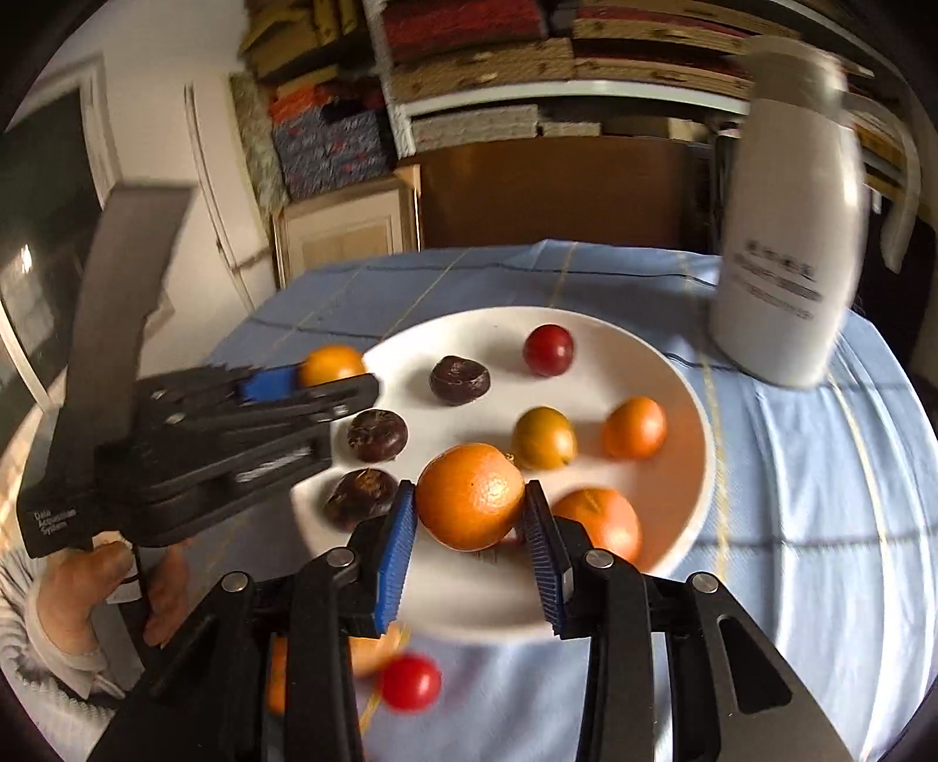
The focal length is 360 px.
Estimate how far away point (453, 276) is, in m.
0.454
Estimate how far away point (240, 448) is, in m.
0.090
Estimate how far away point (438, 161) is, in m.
0.932
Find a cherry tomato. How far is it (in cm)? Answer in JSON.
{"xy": [411, 681], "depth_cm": 11.8}
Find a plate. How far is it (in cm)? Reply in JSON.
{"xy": [457, 596], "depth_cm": 15.7}
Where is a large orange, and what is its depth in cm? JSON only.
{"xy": [470, 490], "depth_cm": 10.7}
